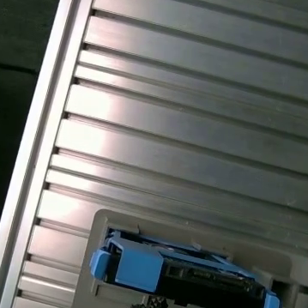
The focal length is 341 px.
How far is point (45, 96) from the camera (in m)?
0.36
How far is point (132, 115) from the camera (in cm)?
36.7
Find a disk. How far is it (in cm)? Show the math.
Position in the image: (189, 276)
Opposite edges: (94, 252), (279, 301)
Apparent span = sqrt((279 - 94)^2 + (301 - 252)^2) = 191 px
True span ≈ 11.4 cm
Depth = focal length * true span / apparent span = 341 * 11.4 / 191 = 20.4 cm
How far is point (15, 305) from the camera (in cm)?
36.0
